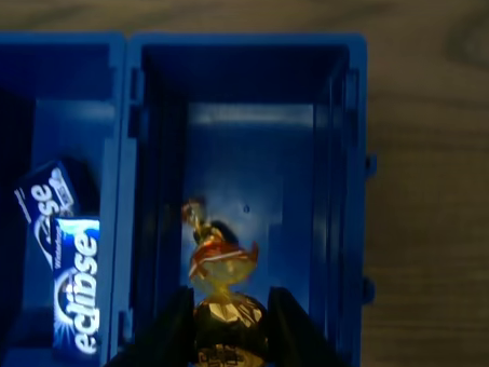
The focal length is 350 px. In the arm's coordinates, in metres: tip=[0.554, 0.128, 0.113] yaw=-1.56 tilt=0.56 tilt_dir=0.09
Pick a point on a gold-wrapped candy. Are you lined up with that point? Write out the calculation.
Gold-wrapped candy: at (229, 327)
Going straight down, the gripper lands at: (237, 287)
Error right in the picture ≈ -0.001 m
Error up in the picture ≈ -0.006 m
Picture right, in the arm's axes = (cos(yaw), sin(yaw)) = (cos(-1.56), sin(-1.56)) = (0.011, -1.000)
Picture up, in the arm's axes = (-sin(yaw), cos(yaw)) = (1.000, 0.011)
Move = error right · picture right + error up · picture up = -0.001 · (0.011, -1.000) + (-0.006) · (1.000, 0.011) = (-0.006, 0.001) m
Target = tip + move = (0.554, 0.128) + (-0.006, 0.001) = (0.548, 0.129) m
Length of the move = √((-0.006)² + 0.001²) = 0.006 m
Lined up (within 0.02 m)? 0.006 < 0.02, so yes
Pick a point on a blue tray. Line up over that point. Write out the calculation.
Blue tray: at (355, 144)
Going straight down, the gripper lands at: (237, 287)
Error right in the picture ≈ 0.045 m
Error up in the picture ≈ 0.049 m
Picture right, in the arm's axes = (cos(yaw), sin(yaw)) = (cos(-1.56), sin(-1.56)) = (0.011, -1.000)
Picture up, in the arm's axes = (-sin(yaw), cos(yaw)) = (1.000, 0.011)
Move = error right · picture right + error up · picture up = 0.045 · (0.011, -1.000) + 0.049 · (1.000, 0.011) = (0.049, -0.044) m
Target = tip + move = (0.554, 0.128) + (0.049, -0.044) = (0.603, 0.084) m
Length of the move = √(0.049² + (-0.044)²) = 0.066 m
Lined up already (within 0.02 m)? 0.066 ≥ 0.02, so no
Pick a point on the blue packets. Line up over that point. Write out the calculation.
Blue packets: at (66, 273)
Going straight down, the gripper lands at: (237, 287)
Error right in the picture ≈ -0.093 m
Error up in the picture ≈ -0.015 m (measured in the arm's xy plane; from this camera angle, the point appears above the landing spot)
Picture right, in the arm's axes = (cos(yaw), sin(yaw)) = (cos(-1.56), sin(-1.56)) = (0.011, -1.000)
Picture up, in the arm's axes = (-sin(yaw), cos(yaw)) = (1.000, 0.011)
Move = error right · picture right + error up · picture up = -0.093 · (0.011, -1.000) + (-0.015) · (1.000, 0.011) = (-0.016, 0.093) m
Target = tip + move = (0.554, 0.128) + (-0.016, 0.093) = (0.538, 0.221) m
Length of the move = √((-0.016)² + 0.093²) = 0.094 m
Lined up already (within 0.02 m)? 0.094 ≥ 0.02, so no
